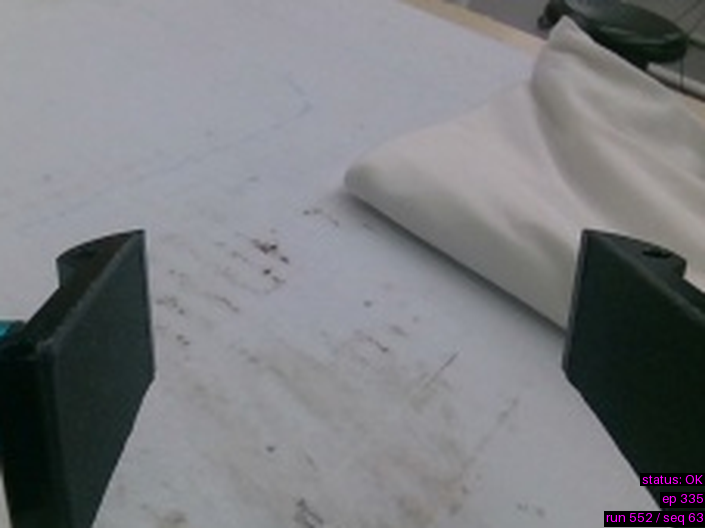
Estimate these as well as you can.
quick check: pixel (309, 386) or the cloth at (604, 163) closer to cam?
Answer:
pixel (309, 386)
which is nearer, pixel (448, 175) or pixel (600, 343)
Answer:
pixel (600, 343)
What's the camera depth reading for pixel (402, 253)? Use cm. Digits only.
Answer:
25.9
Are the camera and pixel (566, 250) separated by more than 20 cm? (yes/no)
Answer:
yes
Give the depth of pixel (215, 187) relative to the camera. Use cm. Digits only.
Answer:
26.6
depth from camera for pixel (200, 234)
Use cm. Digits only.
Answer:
24.1
